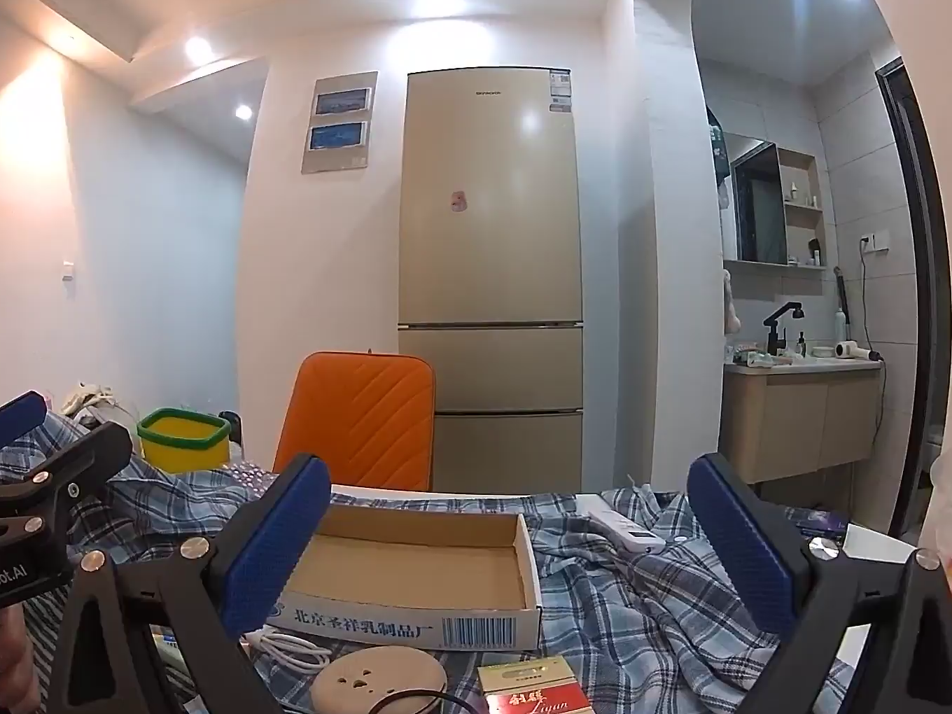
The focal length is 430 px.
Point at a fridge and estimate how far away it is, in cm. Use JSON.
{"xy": [488, 292], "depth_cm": 119.4}
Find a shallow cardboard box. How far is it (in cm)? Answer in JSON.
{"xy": [379, 577], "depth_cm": 33.5}
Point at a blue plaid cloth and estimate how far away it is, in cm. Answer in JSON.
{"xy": [656, 634], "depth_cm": 25.4}
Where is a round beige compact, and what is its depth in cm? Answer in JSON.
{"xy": [356, 672], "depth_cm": 18.5}
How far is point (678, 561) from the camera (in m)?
0.306
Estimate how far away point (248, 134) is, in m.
2.542
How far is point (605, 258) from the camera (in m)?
1.728
